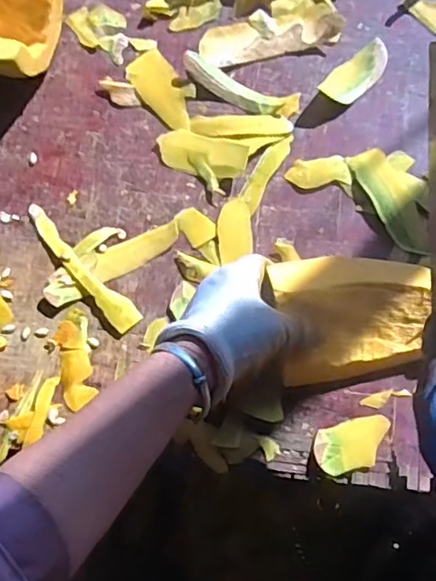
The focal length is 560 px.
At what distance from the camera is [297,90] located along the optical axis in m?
0.574

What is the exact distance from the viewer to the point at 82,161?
56.2 cm

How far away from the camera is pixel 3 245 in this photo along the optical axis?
1.754ft

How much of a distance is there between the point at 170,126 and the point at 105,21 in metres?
0.143

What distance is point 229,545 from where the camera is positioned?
747mm

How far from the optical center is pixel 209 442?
445 millimetres

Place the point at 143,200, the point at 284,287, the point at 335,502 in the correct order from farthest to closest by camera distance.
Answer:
the point at 335,502
the point at 143,200
the point at 284,287

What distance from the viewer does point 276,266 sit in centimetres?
44.6

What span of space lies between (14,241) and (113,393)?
0.251m

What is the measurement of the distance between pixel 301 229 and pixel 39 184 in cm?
24.8

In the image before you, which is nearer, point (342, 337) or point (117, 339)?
point (342, 337)

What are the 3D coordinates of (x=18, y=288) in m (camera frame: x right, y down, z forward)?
(-0.176, 0.002, 0.519)

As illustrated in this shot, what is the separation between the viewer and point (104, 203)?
1.783ft

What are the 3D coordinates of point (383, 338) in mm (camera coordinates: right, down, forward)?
(136, 40, 450)

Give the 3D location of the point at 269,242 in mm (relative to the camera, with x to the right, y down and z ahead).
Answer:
(48, -41, 518)

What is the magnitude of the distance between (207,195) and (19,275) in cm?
18.5

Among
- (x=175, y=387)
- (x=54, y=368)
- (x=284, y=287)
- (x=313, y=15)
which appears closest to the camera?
(x=175, y=387)

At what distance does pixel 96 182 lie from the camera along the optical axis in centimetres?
55.2

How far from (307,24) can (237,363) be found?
0.388 metres

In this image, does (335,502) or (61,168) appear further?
(335,502)

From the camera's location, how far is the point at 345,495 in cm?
73.7

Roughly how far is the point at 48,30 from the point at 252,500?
0.604 meters

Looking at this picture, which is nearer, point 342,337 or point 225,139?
point 342,337
